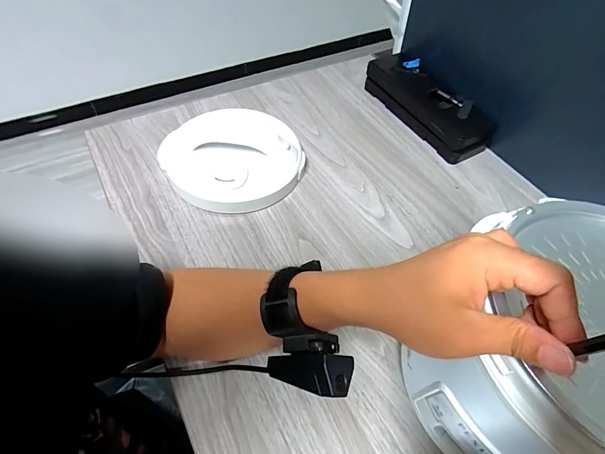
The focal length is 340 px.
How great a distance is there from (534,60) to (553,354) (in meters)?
0.669

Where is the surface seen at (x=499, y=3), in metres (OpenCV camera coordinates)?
(0.341, -0.387, 0.595)

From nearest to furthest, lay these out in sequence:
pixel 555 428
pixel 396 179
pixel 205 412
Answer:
pixel 555 428 < pixel 205 412 < pixel 396 179

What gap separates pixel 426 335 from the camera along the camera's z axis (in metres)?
0.189

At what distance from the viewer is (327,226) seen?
1.573 ft

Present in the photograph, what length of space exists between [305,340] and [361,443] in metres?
0.156

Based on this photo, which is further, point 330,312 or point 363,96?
point 363,96

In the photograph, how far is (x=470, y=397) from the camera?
29.6 cm

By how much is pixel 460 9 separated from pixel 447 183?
1.062 feet

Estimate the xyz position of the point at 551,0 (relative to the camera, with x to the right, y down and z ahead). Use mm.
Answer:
(418, -380, 576)

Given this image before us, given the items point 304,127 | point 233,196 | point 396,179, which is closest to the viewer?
point 233,196

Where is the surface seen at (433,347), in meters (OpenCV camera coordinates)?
(0.073, 0.067, 0.190)

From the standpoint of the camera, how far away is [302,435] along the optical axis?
33.6 centimetres

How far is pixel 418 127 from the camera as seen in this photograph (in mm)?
607

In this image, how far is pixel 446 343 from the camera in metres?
0.186

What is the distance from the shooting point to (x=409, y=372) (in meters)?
0.329

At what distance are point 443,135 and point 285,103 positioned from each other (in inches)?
11.01

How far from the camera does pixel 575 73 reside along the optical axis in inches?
24.35

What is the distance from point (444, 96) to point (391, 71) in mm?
117

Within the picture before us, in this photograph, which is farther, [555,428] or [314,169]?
[314,169]

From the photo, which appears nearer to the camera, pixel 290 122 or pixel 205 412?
pixel 205 412

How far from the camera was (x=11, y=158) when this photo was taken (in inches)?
57.71

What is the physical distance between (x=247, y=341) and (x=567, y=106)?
729 mm
